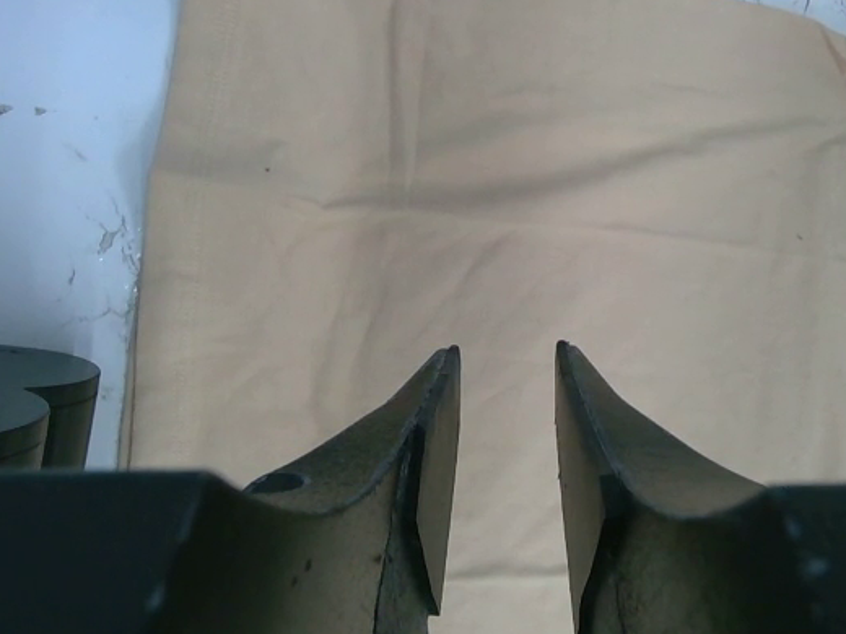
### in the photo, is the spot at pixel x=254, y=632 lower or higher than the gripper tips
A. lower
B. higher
A

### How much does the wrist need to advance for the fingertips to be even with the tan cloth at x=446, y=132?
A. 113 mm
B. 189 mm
B

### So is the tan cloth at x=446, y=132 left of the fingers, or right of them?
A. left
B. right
A

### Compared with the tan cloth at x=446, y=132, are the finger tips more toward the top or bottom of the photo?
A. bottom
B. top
A

